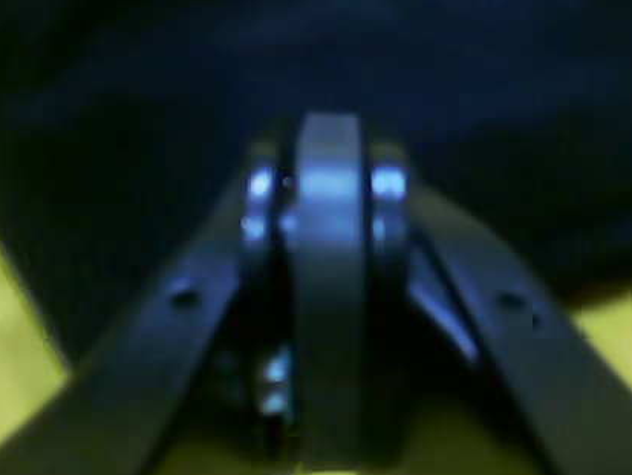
Looking through the camera, point 536,313 is about 8.2 centimetres away.
The photo places point 305,294 at a depth of 9.3 centimetres.
Point 340,359 sits 9.5 centimetres from the camera.
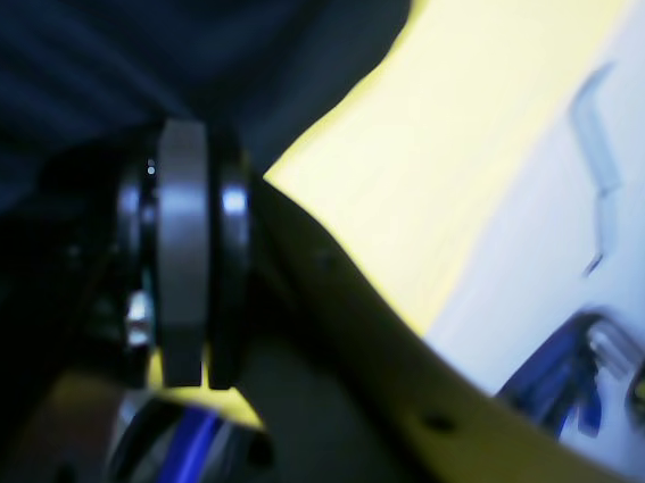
Looking through the camera, point 586,201 is about 46.3 centimetres away.
The photo places point 611,143 at a depth of 44.8 centimetres.
Point 179,279 sits 9.3 centimetres from the camera.
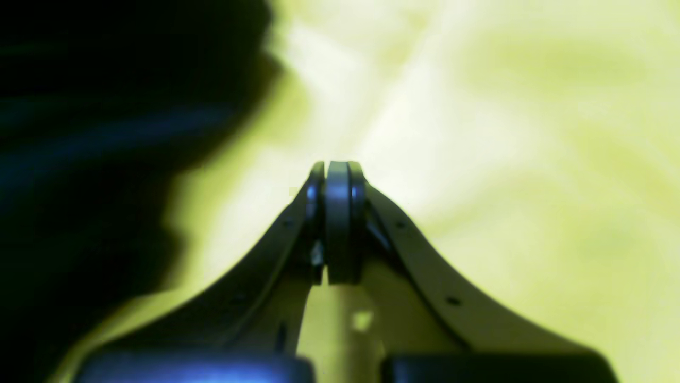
Looking through the camera, the pale yellow-cream cloth seen at 504,160 is about 14.9 centimetres away.
The photo places point 498,17 at a depth of 15.2 centimetres.
Point 274,254 sits 7.2 centimetres from the camera.
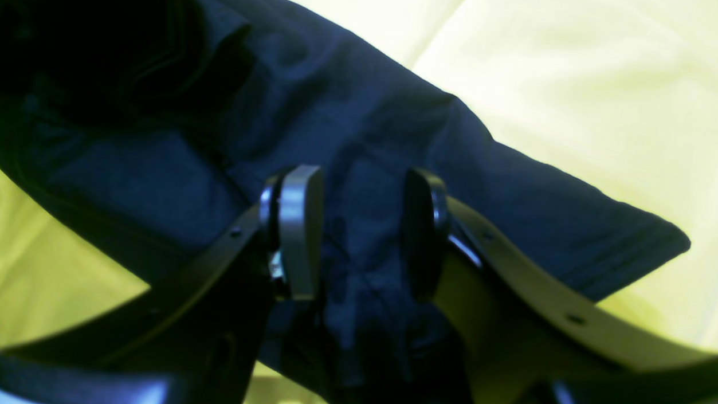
Looking through the camera, point 525,191 is about 15.4 centimetres away.
The photo places point 342,108 at a depth of 16.7 centimetres.
The T-shirt seen at 345,109 sits 16.7 centimetres from the camera.
